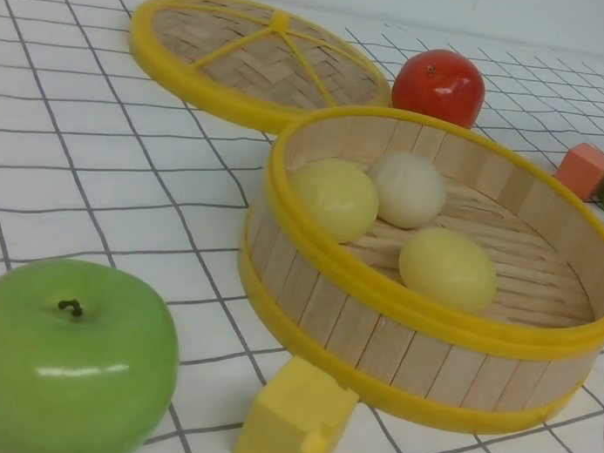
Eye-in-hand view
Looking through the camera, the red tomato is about 63.1 cm away.
